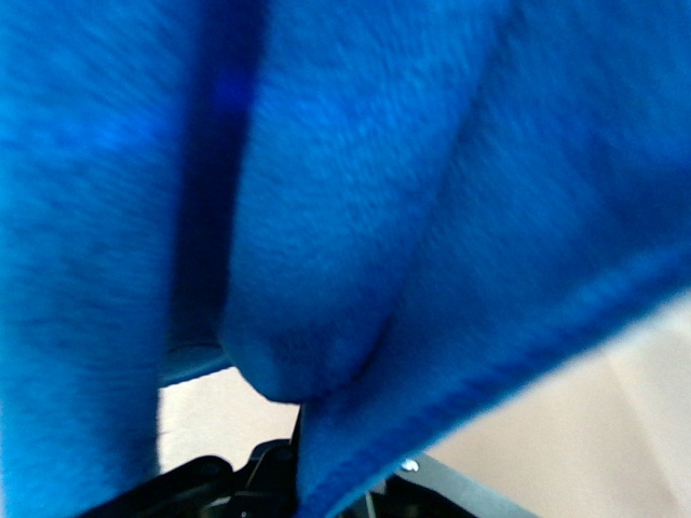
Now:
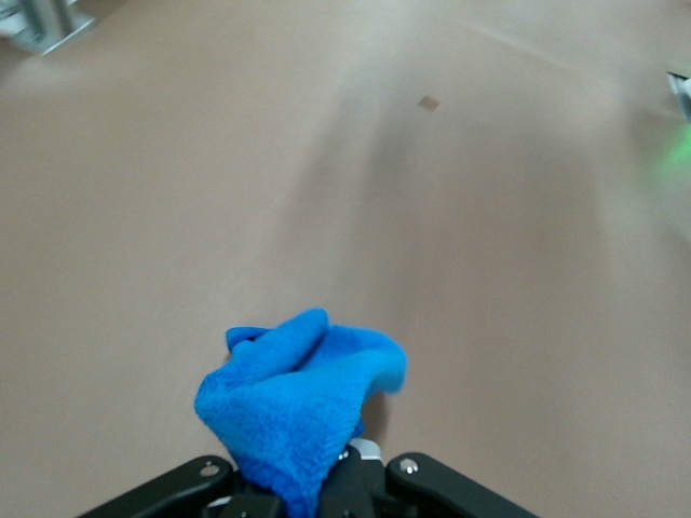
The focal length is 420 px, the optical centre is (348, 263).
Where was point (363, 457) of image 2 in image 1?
on the gripper
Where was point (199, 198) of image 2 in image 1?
out of view
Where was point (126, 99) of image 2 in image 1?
out of view
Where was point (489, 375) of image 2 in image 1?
out of view
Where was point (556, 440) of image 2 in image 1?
out of view
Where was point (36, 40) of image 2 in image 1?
out of view
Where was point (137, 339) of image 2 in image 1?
out of view
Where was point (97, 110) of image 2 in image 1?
out of view
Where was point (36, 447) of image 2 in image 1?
out of view
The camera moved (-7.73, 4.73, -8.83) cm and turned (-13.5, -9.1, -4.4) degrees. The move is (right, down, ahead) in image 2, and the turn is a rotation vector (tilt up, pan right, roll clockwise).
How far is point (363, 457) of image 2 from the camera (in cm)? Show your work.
Same point in image 1: it moves with the camera, so can't triangulate
Estimated depth ≈ 12.2 cm
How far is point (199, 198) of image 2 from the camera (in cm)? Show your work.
Same point in image 1: out of view, so can't triangulate
Estimated depth ≈ 40.7 cm
